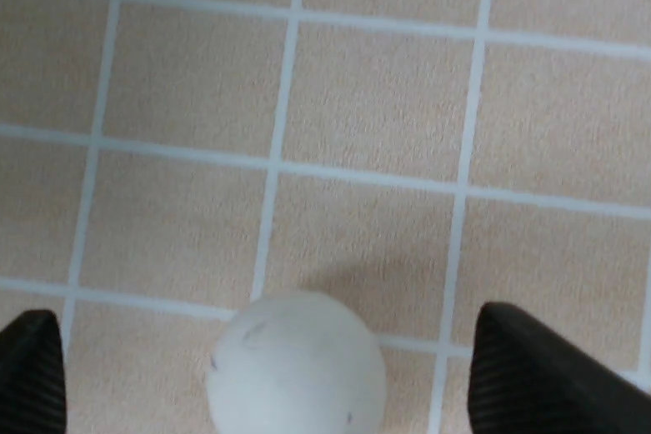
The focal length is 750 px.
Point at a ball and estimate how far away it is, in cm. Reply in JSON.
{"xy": [295, 379], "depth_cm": 15.2}
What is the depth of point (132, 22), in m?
0.199
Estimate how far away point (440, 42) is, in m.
0.192
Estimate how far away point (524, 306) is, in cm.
18.7
